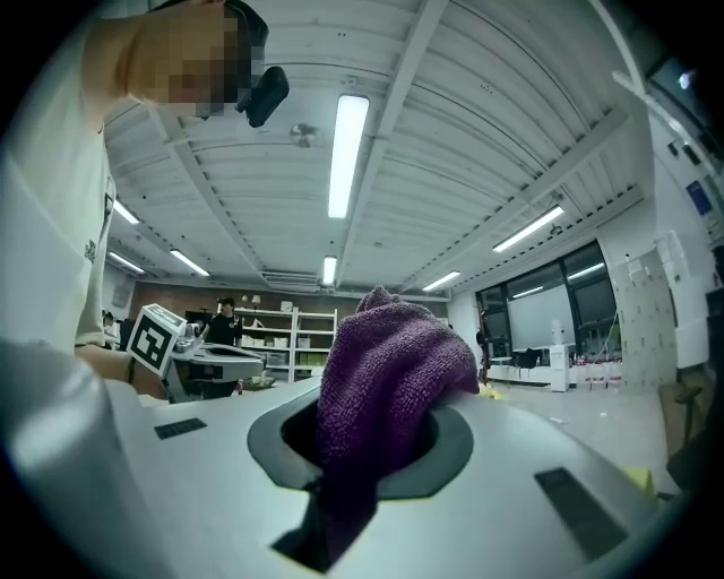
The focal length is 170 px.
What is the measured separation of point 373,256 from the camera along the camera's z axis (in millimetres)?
3413

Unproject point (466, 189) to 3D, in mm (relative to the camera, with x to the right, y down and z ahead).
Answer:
(1229, -1203, 1702)

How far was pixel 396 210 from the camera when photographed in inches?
85.01

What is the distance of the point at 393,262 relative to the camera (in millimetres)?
3689

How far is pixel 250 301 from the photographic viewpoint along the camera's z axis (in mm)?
4195

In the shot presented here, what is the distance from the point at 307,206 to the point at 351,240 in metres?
0.782

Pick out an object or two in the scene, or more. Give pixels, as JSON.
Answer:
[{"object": "cloth", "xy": [385, 373]}]

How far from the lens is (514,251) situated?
116.16 inches

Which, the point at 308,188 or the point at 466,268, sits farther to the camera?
the point at 466,268

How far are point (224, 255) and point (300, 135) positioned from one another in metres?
3.332

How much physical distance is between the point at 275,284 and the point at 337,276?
1.631 m

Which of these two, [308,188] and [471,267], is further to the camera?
[471,267]

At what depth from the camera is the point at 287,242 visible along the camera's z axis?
2.863m

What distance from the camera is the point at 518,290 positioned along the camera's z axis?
334.3cm

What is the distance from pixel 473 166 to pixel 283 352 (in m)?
4.713

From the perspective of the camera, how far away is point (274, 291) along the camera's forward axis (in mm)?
4510

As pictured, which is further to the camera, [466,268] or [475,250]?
[466,268]

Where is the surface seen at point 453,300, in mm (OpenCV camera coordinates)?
(2917, 340, 5243)
